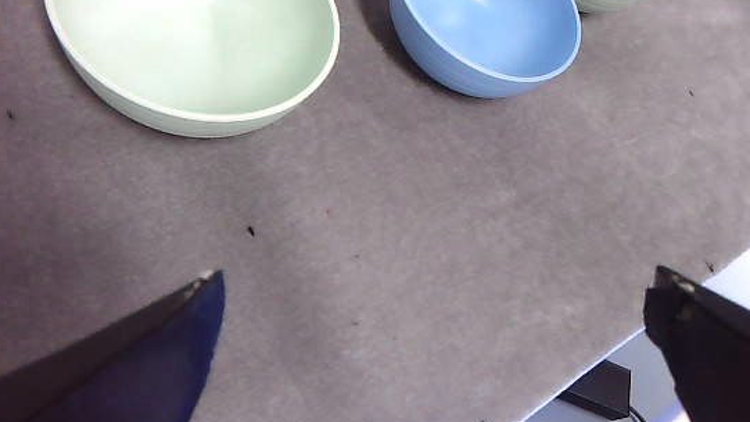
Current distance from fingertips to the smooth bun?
There isn't a smooth bun in this view.
How much should the hand move in the plane at right angles to the fingers to point right at the blue bowl @ (484, 4)?
right: 34 millimetres, up: 18 millimetres
